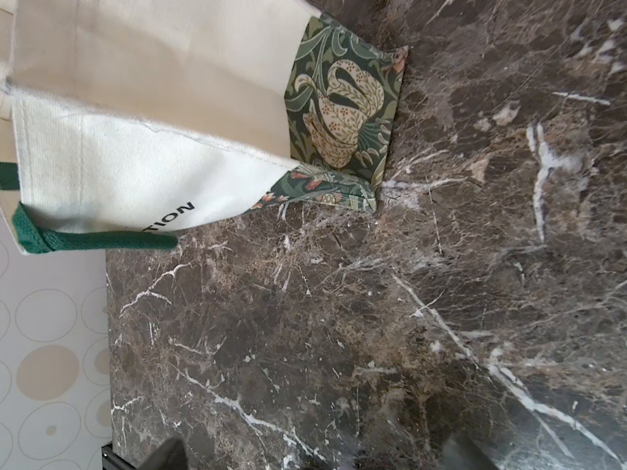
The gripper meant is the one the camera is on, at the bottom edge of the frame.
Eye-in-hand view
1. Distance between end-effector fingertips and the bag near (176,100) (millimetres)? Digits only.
180
